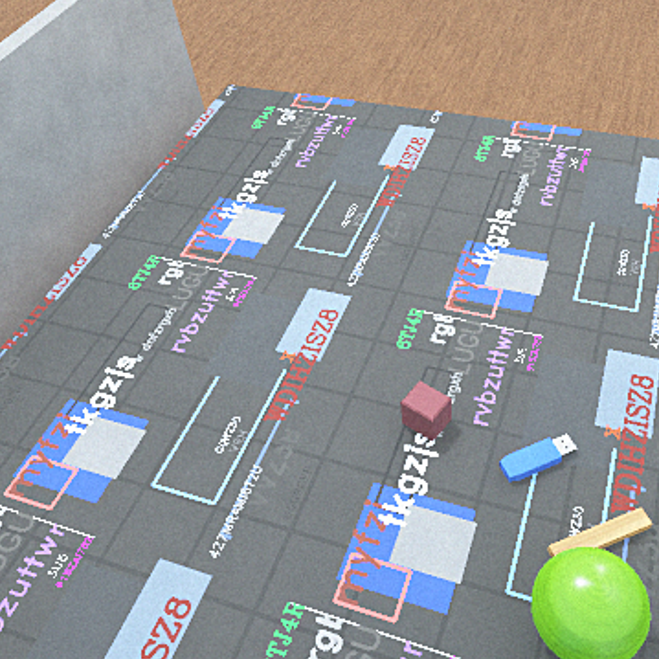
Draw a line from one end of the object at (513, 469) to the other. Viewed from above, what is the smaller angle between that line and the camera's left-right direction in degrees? 20
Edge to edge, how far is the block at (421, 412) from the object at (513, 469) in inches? 1.8
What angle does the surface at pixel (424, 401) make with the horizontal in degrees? 1
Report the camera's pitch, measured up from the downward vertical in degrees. 41
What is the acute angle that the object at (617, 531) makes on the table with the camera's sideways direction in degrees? 18
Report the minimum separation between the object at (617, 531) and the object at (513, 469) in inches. 1.8
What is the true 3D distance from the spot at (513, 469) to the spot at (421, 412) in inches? 2.7
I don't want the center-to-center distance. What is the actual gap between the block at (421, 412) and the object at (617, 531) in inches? 3.9
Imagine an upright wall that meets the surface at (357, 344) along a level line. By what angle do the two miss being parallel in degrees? 90
